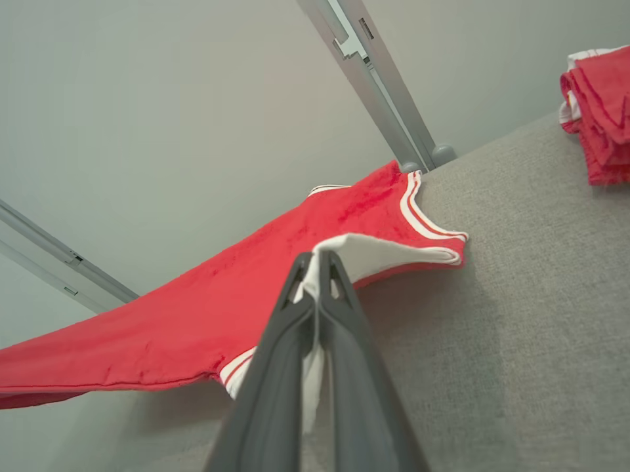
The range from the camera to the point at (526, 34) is 47.8 cm.
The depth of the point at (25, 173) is 78.8 cm.
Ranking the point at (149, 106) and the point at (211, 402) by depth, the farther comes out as the point at (149, 106).
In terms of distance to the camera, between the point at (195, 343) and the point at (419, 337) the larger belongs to the point at (195, 343).
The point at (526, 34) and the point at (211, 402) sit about 64.0 cm from each other.
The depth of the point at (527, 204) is 23.7 cm.
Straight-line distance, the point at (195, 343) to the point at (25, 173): 87.4 cm.
